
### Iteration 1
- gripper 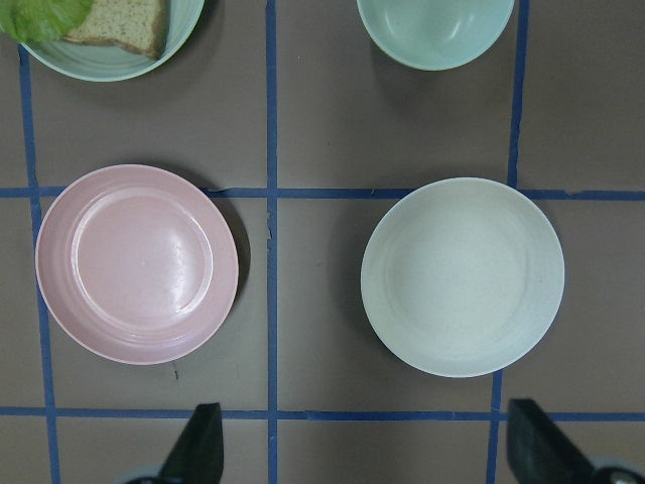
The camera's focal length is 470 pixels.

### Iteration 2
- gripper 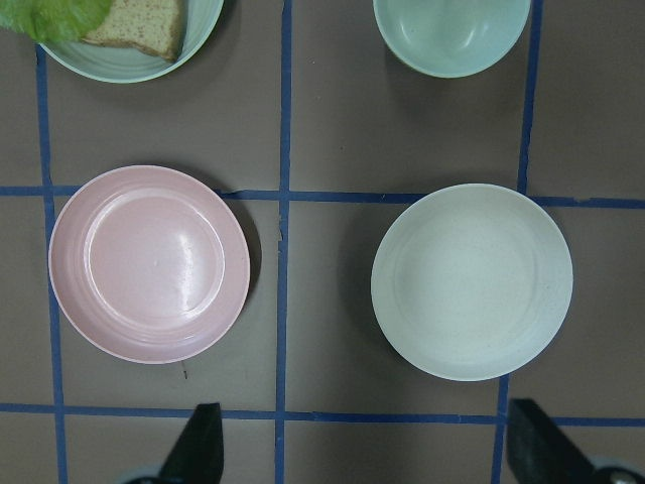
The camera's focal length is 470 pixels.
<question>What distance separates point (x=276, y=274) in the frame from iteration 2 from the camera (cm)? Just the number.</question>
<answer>49.5</answer>
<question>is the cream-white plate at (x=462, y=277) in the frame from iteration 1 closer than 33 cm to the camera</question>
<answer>no</answer>
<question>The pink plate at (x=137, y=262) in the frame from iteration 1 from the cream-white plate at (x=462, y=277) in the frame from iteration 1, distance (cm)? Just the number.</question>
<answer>33.9</answer>
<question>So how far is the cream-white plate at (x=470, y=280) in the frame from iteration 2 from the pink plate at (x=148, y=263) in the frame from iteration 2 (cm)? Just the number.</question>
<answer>34.0</answer>
